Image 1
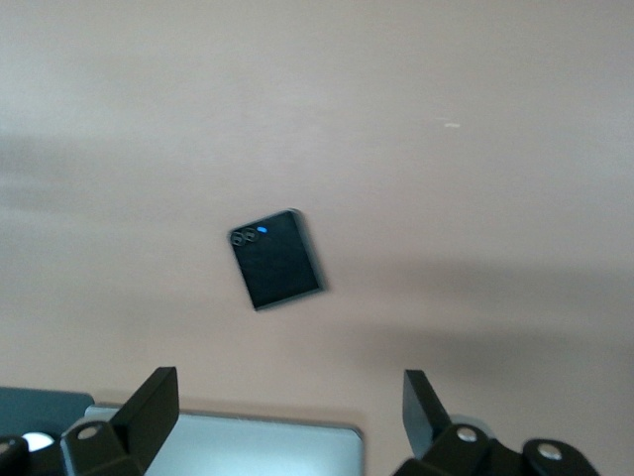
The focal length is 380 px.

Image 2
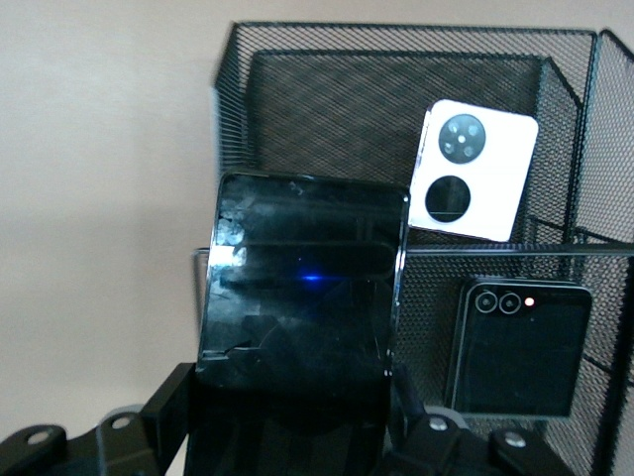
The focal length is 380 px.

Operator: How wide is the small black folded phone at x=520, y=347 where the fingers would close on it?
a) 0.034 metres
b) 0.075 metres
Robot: b)
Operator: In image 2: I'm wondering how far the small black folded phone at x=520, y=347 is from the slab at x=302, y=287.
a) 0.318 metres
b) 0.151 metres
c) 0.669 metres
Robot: b)
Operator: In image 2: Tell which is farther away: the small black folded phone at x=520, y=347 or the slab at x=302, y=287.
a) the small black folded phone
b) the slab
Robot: a)
